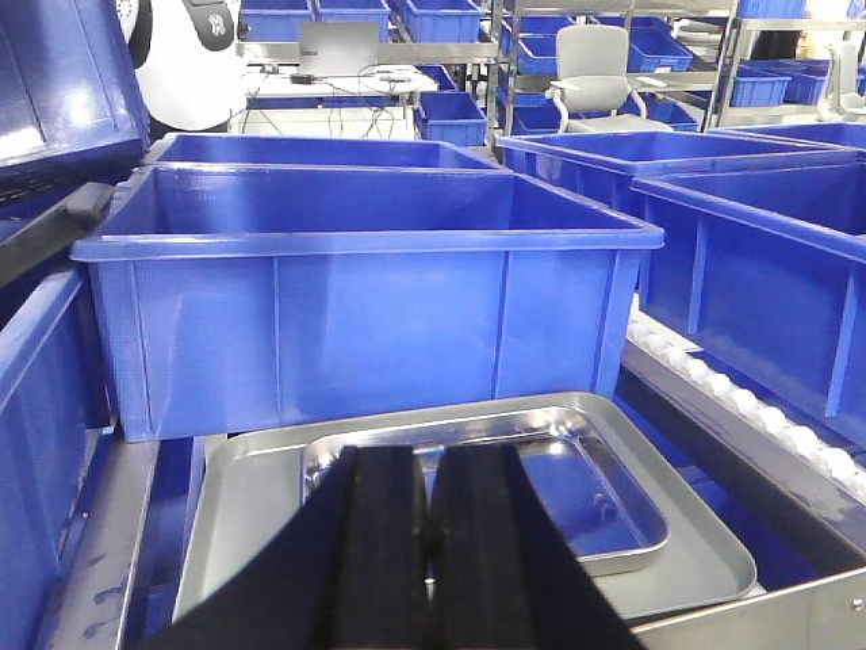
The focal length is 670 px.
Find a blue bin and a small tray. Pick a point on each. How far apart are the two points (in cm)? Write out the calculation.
Blue bin: pixel (367, 312), depth ≈ 55.0 cm
Small tray: pixel (568, 489), depth ≈ 51.5 cm
Difference in the image plane ≈ 20.7 cm
Depth difference = 55.0 - 51.5 = 3.5 cm
Total distance = sqrt(difference in the image plane^2 + depth difference^2) = sqrt(20.7^2 + 3.5^2) = 21.0 cm
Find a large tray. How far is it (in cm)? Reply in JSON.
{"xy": [704, 555], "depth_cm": 43.3}
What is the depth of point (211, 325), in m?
0.521
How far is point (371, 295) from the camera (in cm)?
54.6
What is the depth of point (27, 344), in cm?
38.0
